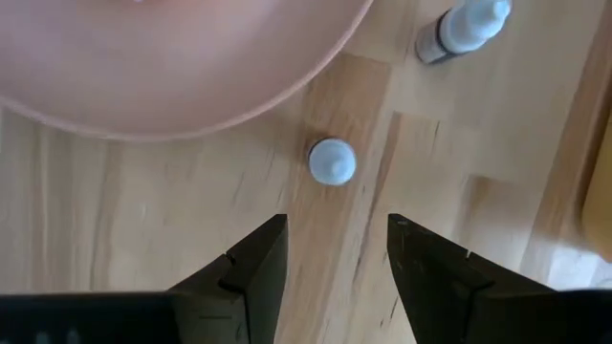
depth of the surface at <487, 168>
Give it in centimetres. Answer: 15.7 centimetres
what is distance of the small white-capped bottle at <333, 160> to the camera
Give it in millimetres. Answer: 110 millimetres
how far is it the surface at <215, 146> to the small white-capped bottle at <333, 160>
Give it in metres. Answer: 0.064 metres
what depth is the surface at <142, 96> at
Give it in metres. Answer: 0.120 metres
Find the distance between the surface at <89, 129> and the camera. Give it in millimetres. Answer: 111 millimetres
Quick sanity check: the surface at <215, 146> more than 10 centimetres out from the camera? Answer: Yes
